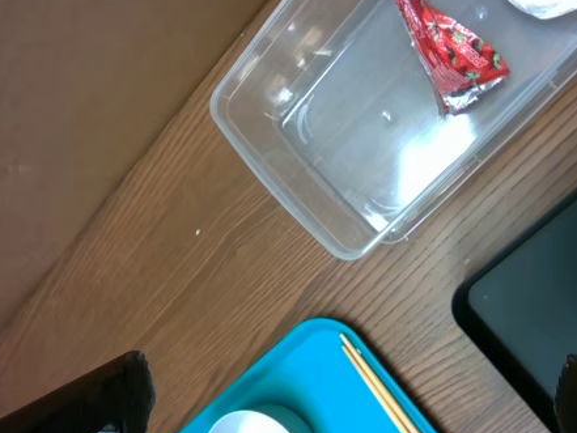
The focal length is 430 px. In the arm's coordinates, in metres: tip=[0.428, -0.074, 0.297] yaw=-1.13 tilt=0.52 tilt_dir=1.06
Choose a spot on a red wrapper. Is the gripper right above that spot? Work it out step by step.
Red wrapper: at (465, 66)
Going straight down, the gripper lands at: (461, 253)
Error right in the picture ≈ 0.005 m
Error up in the picture ≈ 0.166 m
Picture right, in the arm's axes = (cos(yaw), sin(yaw)) = (cos(-1.13), sin(-1.13)) = (0.427, -0.904)
Picture up, in the arm's axes = (-sin(yaw), cos(yaw)) = (0.904, 0.427)
Move = error right × picture right + error up × picture up = 0.005 × (0.427, -0.904) + 0.166 × (0.904, 0.427) = (0.152, 0.066) m
New position = tip + move = (0.428, -0.074) + (0.152, 0.066) = (0.580, -0.008) m
Length of the move = √(0.152² + 0.066²) = 0.166 m
Lined up (within 0.02 m)? 0.166 ≥ 0.02, so no
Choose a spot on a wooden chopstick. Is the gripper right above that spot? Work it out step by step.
Wooden chopstick: at (384, 397)
Going straight down, the gripper lands at: (461, 253)
Error right in the picture ≈ -0.071 m
Error up in the picture ≈ -0.141 m
Picture right, in the arm's axes = (cos(yaw), sin(yaw)) = (cos(-1.13), sin(-1.13)) = (0.427, -0.904)
Picture up, in the arm's axes = (-sin(yaw), cos(yaw)) = (0.904, 0.427)
Move = error right × picture right + error up × picture up = -0.071 × (0.427, -0.904) + (-0.141) × (0.904, 0.427) = (-0.158, 0.004) m
New position = tip + move = (0.428, -0.074) + (-0.158, 0.004) = (0.270, -0.070) m
Length of the move = √((-0.158)² + 0.004²) = 0.158 m
Lined up (within 0.02 m)? 0.158 ≥ 0.02, so no
